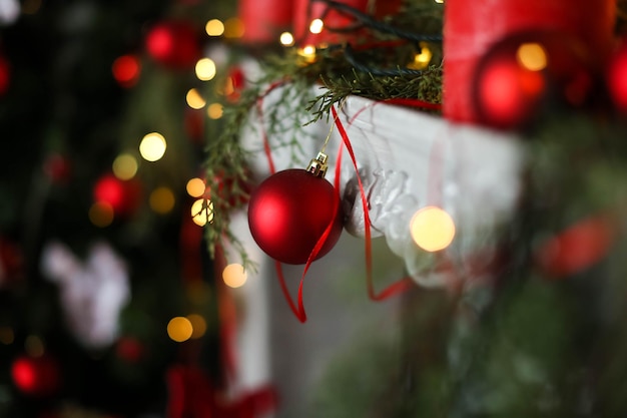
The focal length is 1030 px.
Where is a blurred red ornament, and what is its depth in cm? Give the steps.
Pixel: (530, 78)
Edge pixels: (474, 99), (586, 58)
Size in pixels = sqrt((586 - 474)**2 + (99 - 58)**2) = 119 px
Real size ~ 6.1 cm
Depth = focal length * real size / size in pixels = 1030 * 6.1 / 119 = 52.8 cm
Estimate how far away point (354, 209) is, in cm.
65.7
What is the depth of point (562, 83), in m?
0.517
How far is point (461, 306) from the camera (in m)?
0.517
